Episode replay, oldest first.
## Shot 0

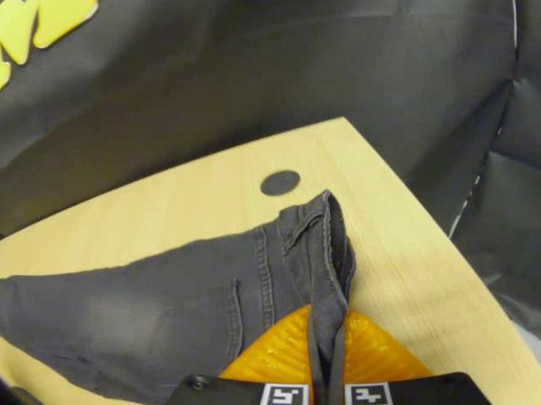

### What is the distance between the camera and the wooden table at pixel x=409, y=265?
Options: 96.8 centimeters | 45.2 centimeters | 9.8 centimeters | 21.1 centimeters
21.1 centimeters

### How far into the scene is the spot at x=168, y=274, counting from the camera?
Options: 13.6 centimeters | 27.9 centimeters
27.9 centimeters

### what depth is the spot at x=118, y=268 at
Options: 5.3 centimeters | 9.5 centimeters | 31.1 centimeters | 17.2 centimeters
31.1 centimeters

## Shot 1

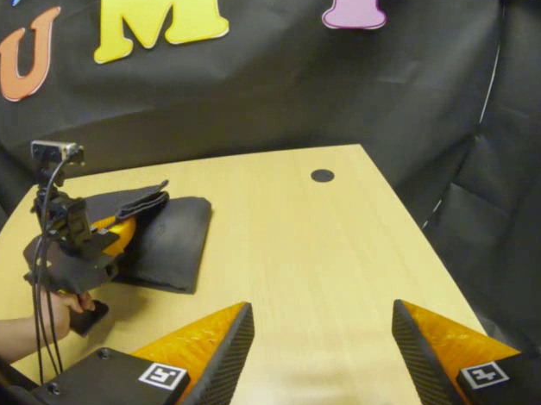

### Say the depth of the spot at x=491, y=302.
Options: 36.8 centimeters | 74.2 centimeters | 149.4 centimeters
74.2 centimeters

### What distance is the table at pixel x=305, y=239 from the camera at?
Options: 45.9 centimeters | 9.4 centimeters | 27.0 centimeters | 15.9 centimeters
45.9 centimeters

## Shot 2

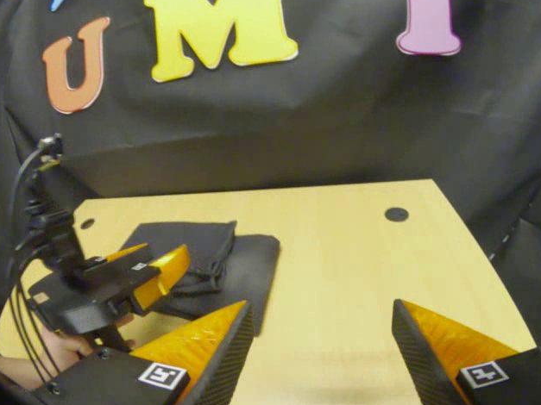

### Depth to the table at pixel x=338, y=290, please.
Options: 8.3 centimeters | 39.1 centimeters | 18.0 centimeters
39.1 centimeters

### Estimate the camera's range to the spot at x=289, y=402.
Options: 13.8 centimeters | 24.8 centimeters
24.8 centimeters

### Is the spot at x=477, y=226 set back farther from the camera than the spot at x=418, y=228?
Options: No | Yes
Yes

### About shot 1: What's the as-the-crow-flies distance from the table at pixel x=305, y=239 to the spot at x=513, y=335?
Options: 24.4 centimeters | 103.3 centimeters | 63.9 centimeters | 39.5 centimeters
103.3 centimeters

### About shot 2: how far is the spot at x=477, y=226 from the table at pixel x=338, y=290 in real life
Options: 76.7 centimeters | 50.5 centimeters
50.5 centimeters

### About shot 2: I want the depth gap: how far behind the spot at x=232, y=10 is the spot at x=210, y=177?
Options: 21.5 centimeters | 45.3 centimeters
21.5 centimeters

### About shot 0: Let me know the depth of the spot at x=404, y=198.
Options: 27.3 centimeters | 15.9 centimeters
27.3 centimeters

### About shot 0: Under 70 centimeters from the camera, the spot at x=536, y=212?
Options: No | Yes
Yes

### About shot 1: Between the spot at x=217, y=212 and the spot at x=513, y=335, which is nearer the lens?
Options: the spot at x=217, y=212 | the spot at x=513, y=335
the spot at x=217, y=212

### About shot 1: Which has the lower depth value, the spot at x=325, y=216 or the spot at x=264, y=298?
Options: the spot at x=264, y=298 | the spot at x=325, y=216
the spot at x=264, y=298

